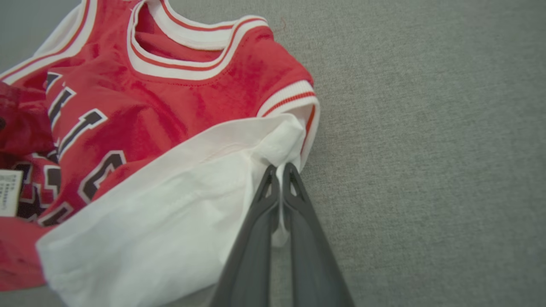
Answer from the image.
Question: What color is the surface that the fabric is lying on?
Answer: The surface is grey.

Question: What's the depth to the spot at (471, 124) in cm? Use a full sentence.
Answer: The camera's distance to the spot at (471, 124) comes out to 11.0 cm.

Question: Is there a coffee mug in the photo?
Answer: No, there isn't.

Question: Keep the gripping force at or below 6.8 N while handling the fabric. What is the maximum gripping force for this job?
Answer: 6.8 N

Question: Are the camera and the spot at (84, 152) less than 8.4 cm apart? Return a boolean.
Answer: False

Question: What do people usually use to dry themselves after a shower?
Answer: A towel

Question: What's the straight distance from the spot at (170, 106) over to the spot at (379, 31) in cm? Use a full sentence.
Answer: The estimated distance from the spot at (379, 31) to the spot at (170, 106) is 15.7 cm.

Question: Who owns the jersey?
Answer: I can't tell from the photo.

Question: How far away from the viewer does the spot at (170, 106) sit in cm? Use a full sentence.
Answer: The range from the camera to the spot at (170, 106) is 13.5 cm.

